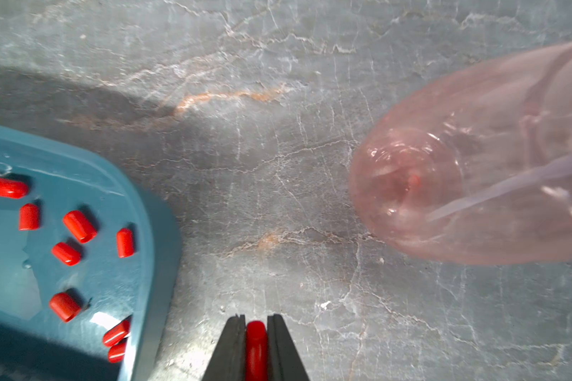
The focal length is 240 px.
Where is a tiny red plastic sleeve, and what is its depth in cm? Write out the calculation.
Position in the image: (76, 221)
Edges: (68, 212), (90, 239)
Apparent size = sqrt((90 - 68)^2 + (239 - 212)^2) = 35 px
Actual size ≈ 2.3 cm
Distance = focal length * actual size / apparent size = 240 * 2.3 / 35 = 15.8 cm
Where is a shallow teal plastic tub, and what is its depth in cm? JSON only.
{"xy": [7, 363], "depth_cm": 16.9}
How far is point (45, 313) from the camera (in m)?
0.171
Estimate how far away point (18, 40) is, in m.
0.193
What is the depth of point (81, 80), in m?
0.187
